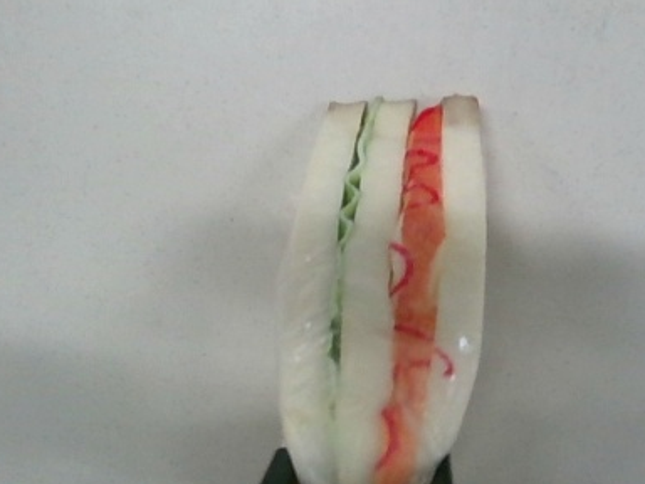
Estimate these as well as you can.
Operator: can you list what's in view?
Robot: a sandwich, dark gripper tips, a pale grey surface
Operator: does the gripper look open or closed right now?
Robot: partly open, around an object
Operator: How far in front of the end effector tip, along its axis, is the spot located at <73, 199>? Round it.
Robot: 2 in
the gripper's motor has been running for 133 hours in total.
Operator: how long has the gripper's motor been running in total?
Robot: it's been running for 133 hours.
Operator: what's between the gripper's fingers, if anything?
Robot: there's a sandwich with red and green fillings between them.
